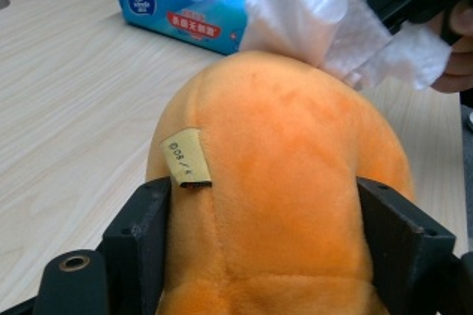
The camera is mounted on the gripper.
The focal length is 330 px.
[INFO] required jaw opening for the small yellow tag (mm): 10
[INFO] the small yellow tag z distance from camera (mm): 85
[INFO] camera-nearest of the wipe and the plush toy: plush toy
